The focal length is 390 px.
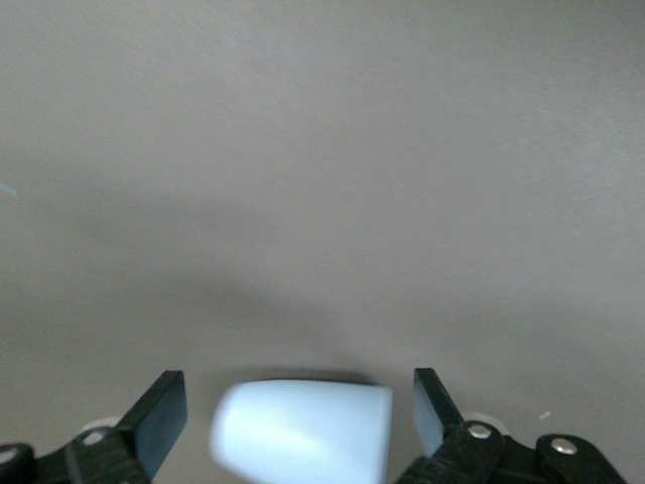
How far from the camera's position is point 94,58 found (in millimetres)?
283

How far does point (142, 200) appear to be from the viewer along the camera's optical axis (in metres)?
0.295

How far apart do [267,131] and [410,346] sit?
0.184 metres

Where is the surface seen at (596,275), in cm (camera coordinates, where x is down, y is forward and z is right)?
(2.0, 25.7, 17.9)

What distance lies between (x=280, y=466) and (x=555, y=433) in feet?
0.647

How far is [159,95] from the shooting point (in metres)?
0.280

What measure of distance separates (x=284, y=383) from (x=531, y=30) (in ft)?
0.920

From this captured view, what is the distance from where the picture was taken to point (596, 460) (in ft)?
0.302

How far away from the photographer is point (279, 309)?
0.293 m

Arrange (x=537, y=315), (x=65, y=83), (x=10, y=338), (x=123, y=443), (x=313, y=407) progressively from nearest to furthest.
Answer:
(x=123, y=443) < (x=313, y=407) < (x=537, y=315) < (x=65, y=83) < (x=10, y=338)

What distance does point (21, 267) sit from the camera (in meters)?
0.320

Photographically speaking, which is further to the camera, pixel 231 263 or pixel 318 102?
pixel 231 263

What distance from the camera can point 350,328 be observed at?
0.943 ft

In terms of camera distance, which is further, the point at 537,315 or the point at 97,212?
the point at 97,212

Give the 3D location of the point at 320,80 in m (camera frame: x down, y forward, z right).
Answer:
(-0.112, 0.263, -0.003)

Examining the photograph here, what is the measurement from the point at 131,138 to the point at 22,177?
101 millimetres

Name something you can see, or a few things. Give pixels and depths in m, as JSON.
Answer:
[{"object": "pale-blue cup", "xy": [302, 431], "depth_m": 0.234}]

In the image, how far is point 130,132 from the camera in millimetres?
288
